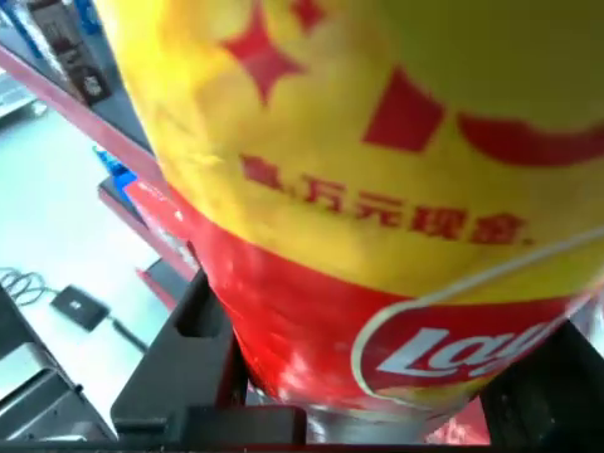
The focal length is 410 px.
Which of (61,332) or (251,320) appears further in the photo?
(61,332)

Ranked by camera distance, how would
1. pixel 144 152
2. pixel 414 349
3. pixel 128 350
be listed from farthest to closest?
pixel 128 350, pixel 144 152, pixel 414 349

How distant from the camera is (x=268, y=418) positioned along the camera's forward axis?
6.9 cm

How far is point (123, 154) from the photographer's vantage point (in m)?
0.570

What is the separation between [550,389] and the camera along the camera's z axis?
0.233 ft

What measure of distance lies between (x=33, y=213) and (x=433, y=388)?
2106mm

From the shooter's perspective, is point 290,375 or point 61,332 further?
point 61,332

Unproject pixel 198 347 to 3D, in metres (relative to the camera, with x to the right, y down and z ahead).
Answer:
(-0.020, 0.024, 0.083)

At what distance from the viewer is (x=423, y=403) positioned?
0.247ft

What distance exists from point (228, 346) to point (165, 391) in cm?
1.4

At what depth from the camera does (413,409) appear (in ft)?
0.253

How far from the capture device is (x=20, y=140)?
6.970ft

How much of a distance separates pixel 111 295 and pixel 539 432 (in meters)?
1.638

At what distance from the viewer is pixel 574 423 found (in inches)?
2.60

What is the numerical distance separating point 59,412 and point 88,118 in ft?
1.254

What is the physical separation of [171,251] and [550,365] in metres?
0.924

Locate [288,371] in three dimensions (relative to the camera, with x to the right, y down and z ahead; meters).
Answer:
(-0.002, 0.026, 0.073)

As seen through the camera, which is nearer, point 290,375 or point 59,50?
point 290,375

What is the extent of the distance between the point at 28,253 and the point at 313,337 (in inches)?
77.51

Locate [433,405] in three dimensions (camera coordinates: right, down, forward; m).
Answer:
(0.025, 0.034, 0.077)

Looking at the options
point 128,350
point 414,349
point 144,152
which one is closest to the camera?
point 414,349

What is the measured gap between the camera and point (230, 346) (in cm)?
8.4

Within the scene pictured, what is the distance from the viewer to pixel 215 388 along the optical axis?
7.6cm
